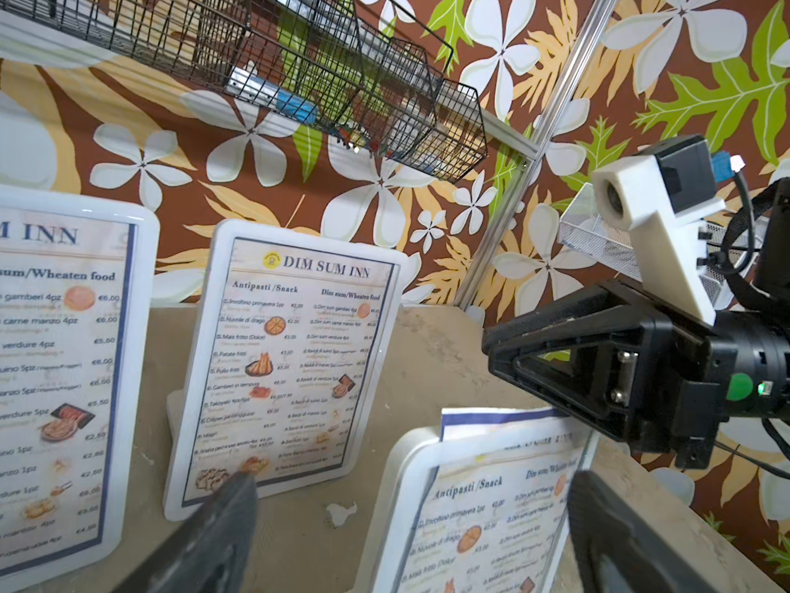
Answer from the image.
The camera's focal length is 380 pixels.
Facing the camera, which way do I nudge the menu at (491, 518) so it gets nearer the framed menus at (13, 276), my right or left?
Right.

Rotate the picture 90 degrees clockwise. Does the framed menus end up above or below the menu?
Above.

A curtain is lowered over the photo from its top edge. Which of the menu or the framed menus gets covered first?
The framed menus.

